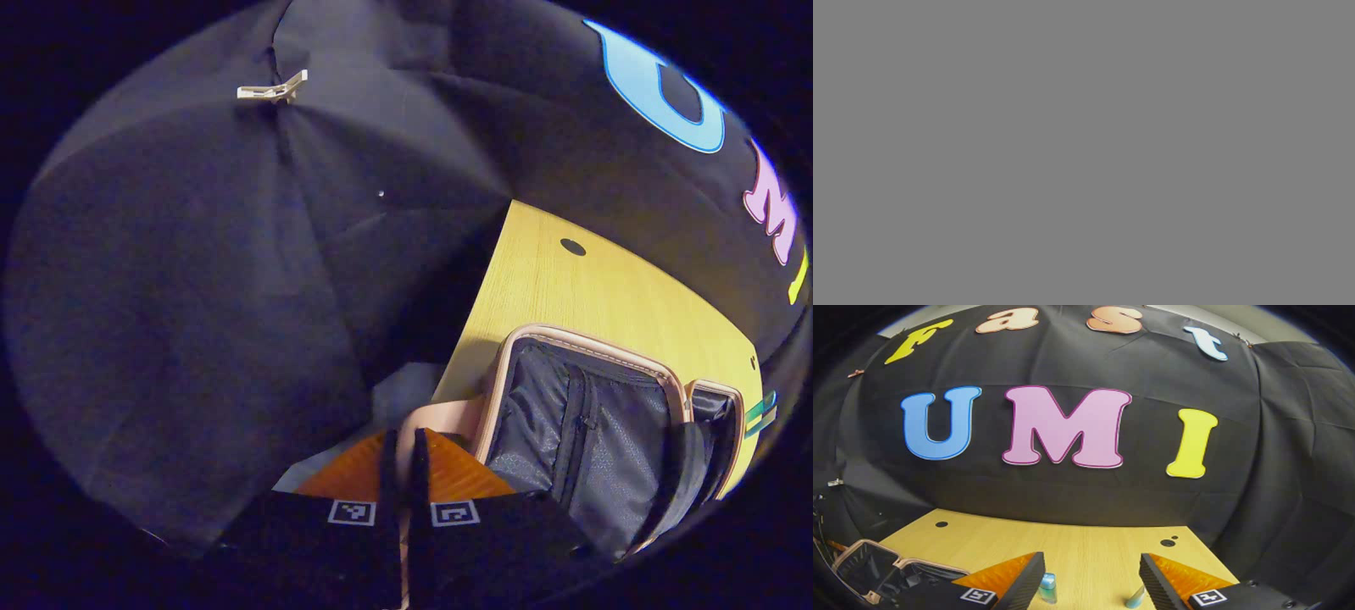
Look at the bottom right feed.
How far is the spot at x=1151, y=539 from me, looking through this camera in inches? Digits only.
=> 24.8
The spot at x=1003, y=557 and the spot at x=1212, y=432: which of them is farther from the lens?
=> spot at x=1212, y=432
Not the pixel distance, the real one: how far is the spot at x=1212, y=432 from the spot at x=1169, y=531 in inches? Digits only.
=> 19.2
closer to camera: the spot at x=956, y=461 or the spot at x=947, y=513?
=> spot at x=956, y=461
How far is the spot at x=1169, y=531 from where the picture was taken in inches? Digits only.
=> 27.2
How far is the spot at x=1087, y=540 from where the picture was taken in inches? Digits only.
=> 24.0
